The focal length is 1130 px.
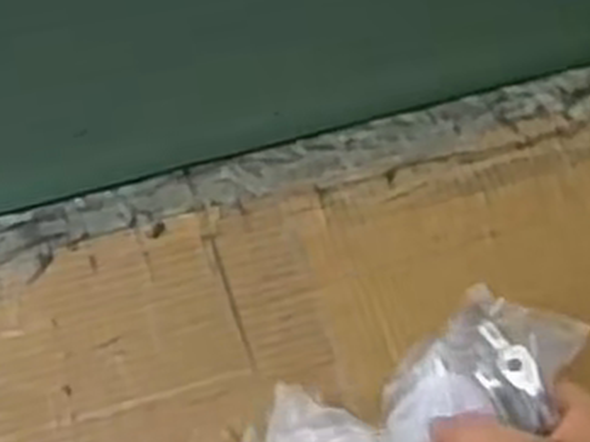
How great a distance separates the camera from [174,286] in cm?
64.4

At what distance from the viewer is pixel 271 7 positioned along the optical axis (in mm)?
715

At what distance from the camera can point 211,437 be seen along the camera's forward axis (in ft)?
1.984

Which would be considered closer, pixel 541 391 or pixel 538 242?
pixel 541 391

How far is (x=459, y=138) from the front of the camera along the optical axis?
699mm

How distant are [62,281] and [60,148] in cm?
9.6

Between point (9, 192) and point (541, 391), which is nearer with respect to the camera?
point (541, 391)

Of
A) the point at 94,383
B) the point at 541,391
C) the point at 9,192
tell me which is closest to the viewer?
the point at 541,391

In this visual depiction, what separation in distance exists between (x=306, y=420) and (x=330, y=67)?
0.274 m

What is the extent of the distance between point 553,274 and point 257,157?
18.3 cm

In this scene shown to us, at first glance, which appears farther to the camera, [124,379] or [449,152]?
[449,152]

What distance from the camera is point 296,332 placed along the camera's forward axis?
63.9cm

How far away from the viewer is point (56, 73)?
690 mm

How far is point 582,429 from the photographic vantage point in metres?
0.536

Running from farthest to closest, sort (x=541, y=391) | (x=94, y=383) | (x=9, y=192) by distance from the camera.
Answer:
(x=9, y=192) → (x=94, y=383) → (x=541, y=391)

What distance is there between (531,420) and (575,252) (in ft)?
0.535

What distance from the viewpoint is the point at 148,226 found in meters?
0.658

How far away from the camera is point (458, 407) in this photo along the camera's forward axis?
0.557 m

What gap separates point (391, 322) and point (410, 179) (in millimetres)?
90

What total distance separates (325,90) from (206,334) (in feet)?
0.619

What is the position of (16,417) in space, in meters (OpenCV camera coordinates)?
(-0.150, 0.106, 0.606)

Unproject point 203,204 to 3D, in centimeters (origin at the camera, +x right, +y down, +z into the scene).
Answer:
(-5.4, -0.9, 66.6)

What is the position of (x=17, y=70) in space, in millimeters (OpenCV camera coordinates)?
(-171, -92, 680)
